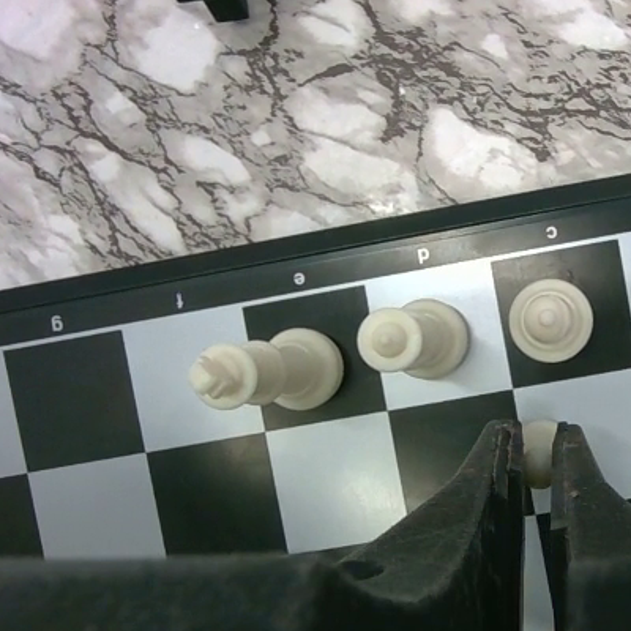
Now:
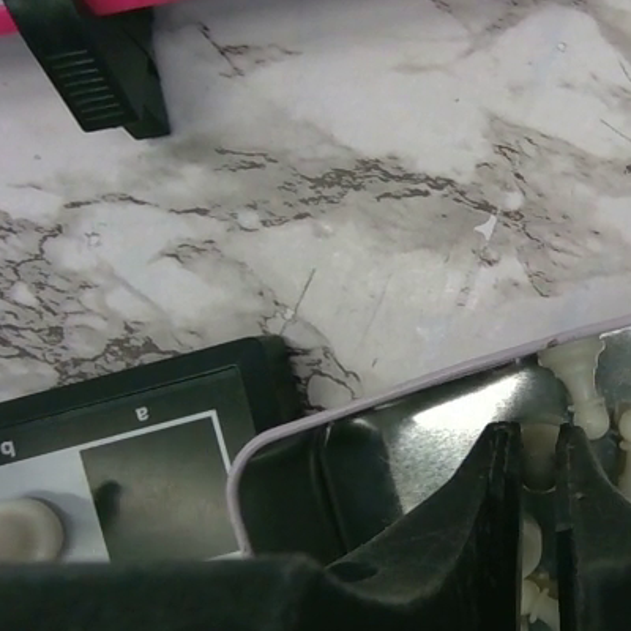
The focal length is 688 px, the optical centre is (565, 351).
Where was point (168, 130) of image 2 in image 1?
out of view
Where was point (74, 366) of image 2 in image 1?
out of view
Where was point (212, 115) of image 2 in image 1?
out of view
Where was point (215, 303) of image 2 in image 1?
out of view
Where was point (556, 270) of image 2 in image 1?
out of view
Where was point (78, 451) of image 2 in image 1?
out of view
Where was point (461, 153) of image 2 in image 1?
out of view
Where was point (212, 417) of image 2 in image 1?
out of view
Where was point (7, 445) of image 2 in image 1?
out of view
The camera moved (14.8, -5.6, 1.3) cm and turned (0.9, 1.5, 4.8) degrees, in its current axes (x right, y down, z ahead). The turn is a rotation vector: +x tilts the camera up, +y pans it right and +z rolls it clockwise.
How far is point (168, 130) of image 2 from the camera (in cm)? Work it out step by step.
Same point in image 1: out of view, so can't triangulate
Estimated depth ≈ 16.9 cm
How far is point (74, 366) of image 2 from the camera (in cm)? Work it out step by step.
Same point in image 1: out of view, so can't triangulate
Estimated depth ≈ 17.1 cm
